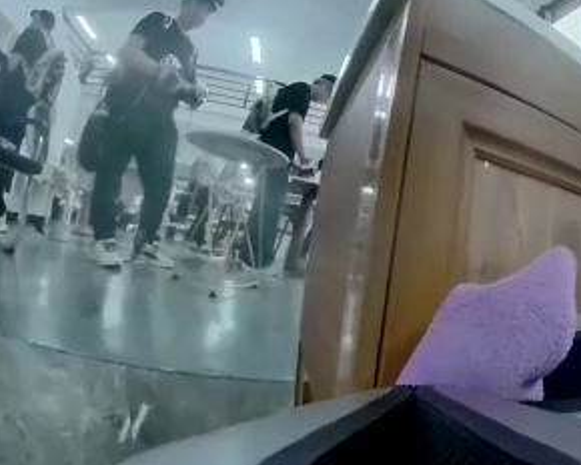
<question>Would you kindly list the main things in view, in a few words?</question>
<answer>People, round table, wooden cabinet, purple cloth-like item, railing, ceiling lights</answer>
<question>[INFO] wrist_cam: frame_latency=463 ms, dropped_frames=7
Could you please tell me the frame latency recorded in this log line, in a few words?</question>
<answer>463 ms</answer>
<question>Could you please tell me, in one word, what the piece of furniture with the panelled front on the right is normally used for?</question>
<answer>Storage</answer>
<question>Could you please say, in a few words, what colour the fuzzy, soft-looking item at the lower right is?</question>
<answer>Light purple</answer>
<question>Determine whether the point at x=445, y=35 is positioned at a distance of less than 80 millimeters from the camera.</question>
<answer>No.</answer>
